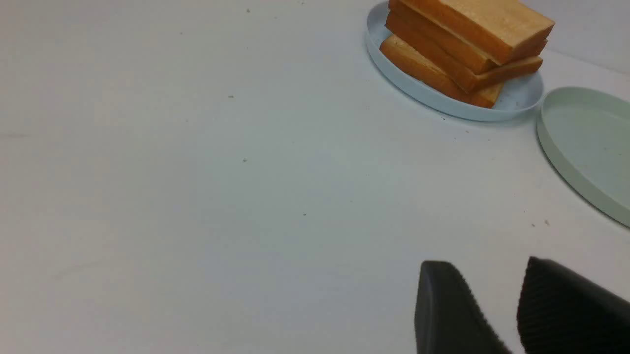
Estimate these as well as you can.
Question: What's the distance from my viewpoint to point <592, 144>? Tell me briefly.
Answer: The depth is 0.417 meters.

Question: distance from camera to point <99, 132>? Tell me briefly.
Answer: It's 0.275 meters away.

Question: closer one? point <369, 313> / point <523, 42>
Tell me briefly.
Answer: Point <369, 313> is the nearer one.

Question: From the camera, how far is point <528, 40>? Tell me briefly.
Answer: Approximately 0.382 meters.

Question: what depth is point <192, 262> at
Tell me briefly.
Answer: That's 0.232 meters.

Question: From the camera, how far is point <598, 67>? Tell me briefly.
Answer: Depth: 0.558 meters.

